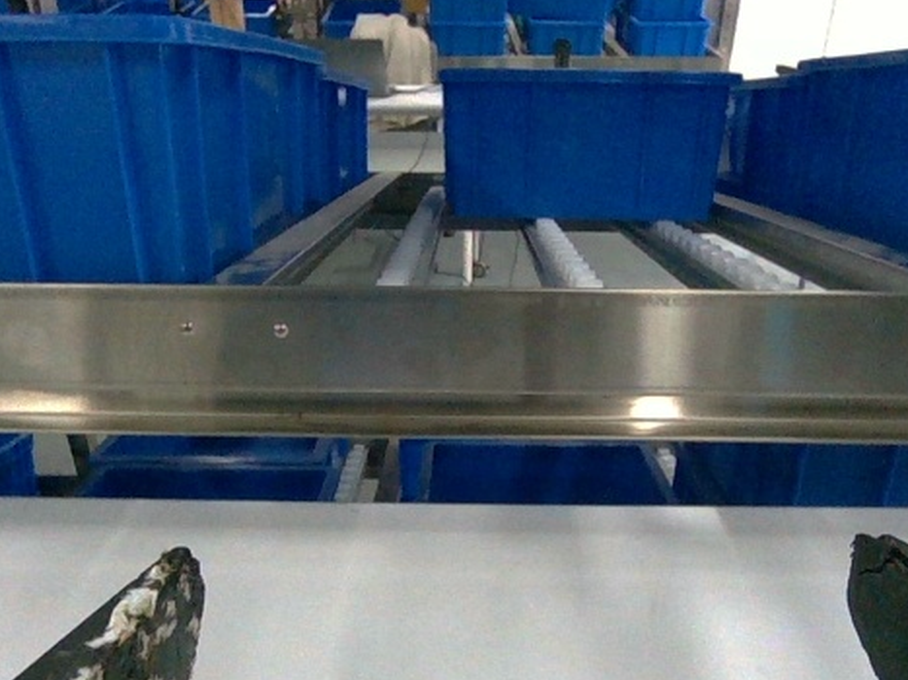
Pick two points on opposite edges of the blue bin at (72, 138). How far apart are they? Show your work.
True size ≈ 14.7 cm
Edges: (71, 280), (74, 17)
Size in pixels = √((74 - 71)² + (280 - 17)²) = 263 px
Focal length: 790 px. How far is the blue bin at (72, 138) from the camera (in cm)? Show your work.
Distance = focal length · true size / size in pixels = 790 · 14.7 / 263 = 44.2 cm
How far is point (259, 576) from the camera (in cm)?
50.1
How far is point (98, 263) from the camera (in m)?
0.468
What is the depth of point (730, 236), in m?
0.896
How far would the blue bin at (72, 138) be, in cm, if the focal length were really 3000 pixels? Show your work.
Distance = focal length · true size / size in pixels = 3000 · 14.7 / 263 = 167.7 cm
